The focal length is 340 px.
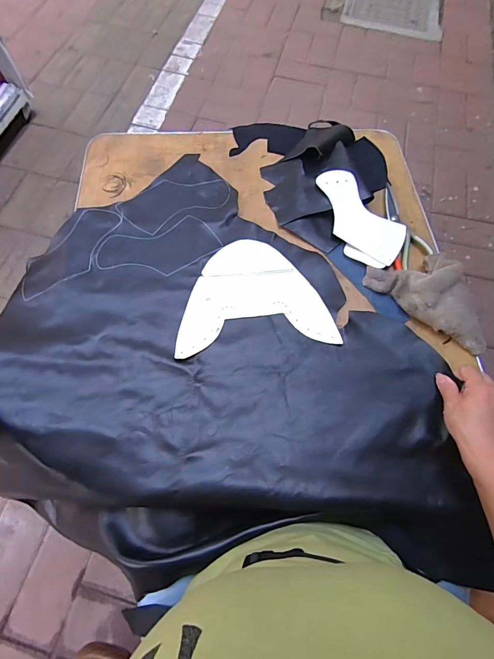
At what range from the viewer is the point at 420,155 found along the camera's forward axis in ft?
4.848

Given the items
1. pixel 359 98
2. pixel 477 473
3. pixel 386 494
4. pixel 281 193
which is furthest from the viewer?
pixel 359 98

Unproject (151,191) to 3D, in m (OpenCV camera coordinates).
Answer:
(-0.170, -0.245, 0.607)

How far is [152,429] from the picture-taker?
430 millimetres

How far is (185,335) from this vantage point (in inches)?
18.96

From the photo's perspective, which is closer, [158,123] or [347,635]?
[347,635]

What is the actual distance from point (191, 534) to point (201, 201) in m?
0.512

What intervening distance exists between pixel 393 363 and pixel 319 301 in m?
0.136

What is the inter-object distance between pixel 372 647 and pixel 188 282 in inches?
17.58

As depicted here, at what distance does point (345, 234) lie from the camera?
564 millimetres

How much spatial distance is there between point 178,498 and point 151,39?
2194mm

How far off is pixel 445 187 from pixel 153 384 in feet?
4.853

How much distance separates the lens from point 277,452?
420 mm

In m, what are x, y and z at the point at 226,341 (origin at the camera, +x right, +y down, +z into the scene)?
(-0.030, 0.017, 0.487)

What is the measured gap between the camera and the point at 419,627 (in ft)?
0.623

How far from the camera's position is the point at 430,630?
188mm

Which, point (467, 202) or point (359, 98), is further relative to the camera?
point (359, 98)

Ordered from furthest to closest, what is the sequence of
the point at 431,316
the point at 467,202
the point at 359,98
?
1. the point at 359,98
2. the point at 467,202
3. the point at 431,316

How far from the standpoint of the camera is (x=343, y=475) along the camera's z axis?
41.7cm

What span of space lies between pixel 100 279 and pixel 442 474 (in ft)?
1.776

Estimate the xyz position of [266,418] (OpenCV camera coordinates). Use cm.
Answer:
(2.6, 11.4, 43.8)

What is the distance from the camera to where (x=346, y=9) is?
1940 millimetres
